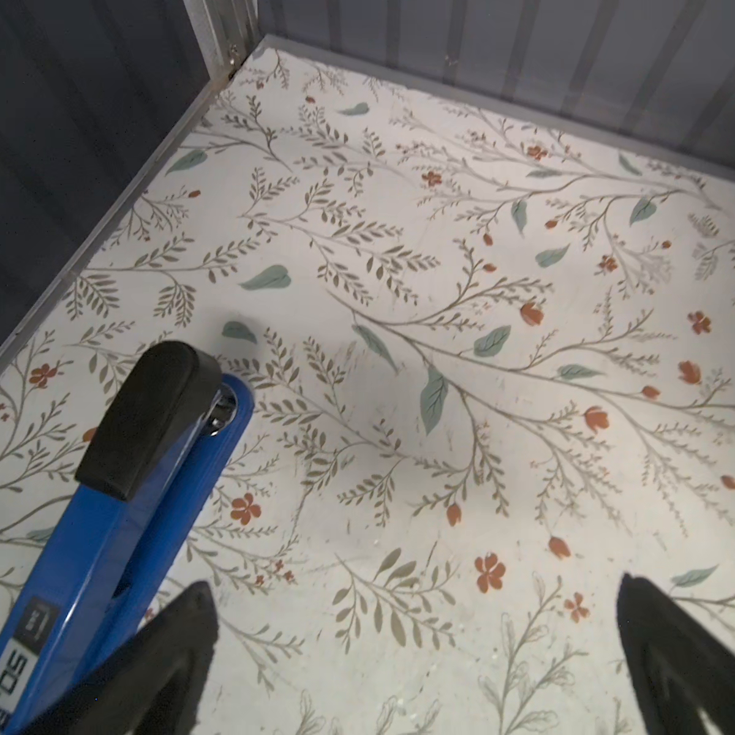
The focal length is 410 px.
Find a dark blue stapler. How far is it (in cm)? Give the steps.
Location: (178, 414)
Edges: (60, 521), (164, 575)
Size in the image = √((164 − 60)² + (575 − 521)²) = 117 px
Real size ≈ 5.1 cm
Depth = focal length × real size ÷ size in the image = 410 × 5.1 ÷ 117 = 17.9 cm
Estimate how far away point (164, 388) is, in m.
0.174
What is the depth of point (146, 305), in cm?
25.3
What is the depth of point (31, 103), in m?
0.261
